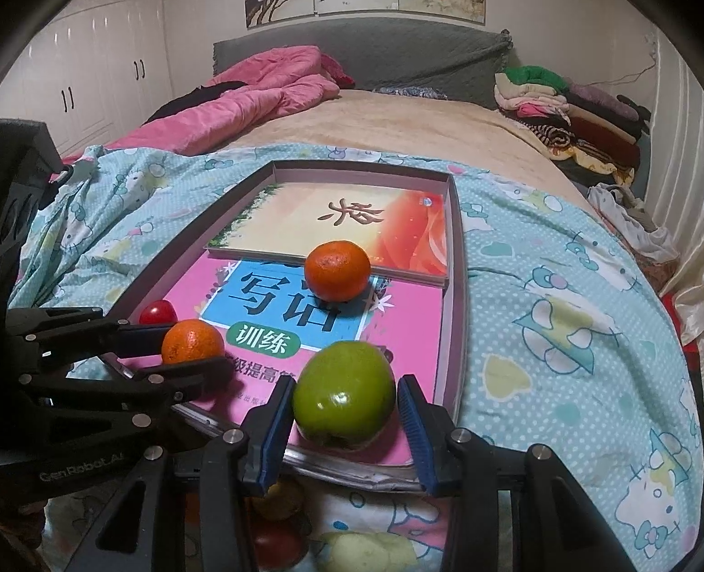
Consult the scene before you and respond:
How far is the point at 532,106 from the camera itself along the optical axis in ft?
3.178

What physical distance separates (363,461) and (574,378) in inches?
5.85

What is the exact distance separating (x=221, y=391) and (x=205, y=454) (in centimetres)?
8.2

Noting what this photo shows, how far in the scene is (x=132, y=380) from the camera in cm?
8.2

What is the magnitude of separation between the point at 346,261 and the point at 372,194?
144mm

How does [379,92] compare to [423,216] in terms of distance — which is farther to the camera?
[379,92]

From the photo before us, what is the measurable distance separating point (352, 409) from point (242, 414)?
0.230 ft

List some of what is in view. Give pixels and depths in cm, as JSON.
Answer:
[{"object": "green round fruit", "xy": [344, 395], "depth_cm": 9.6}, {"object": "light-blue cartoon blanket", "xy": [557, 310], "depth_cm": 15.9}, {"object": "pink quilt", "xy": [262, 97], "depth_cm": 69.7}]

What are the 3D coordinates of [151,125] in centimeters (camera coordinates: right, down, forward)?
(-49.6, -42.1, 47.8)

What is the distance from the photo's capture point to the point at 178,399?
96 mm

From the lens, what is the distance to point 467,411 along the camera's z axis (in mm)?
126

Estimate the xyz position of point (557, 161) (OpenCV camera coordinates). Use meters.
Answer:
(1.002, -0.641, 0.996)

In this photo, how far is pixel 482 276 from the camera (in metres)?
0.201

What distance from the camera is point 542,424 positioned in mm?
116

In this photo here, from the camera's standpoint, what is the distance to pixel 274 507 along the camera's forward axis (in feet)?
0.292

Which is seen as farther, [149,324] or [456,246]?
[456,246]

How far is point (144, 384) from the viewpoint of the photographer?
8.3cm

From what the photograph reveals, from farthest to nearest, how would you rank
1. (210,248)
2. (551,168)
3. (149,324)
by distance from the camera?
1. (551,168)
2. (210,248)
3. (149,324)
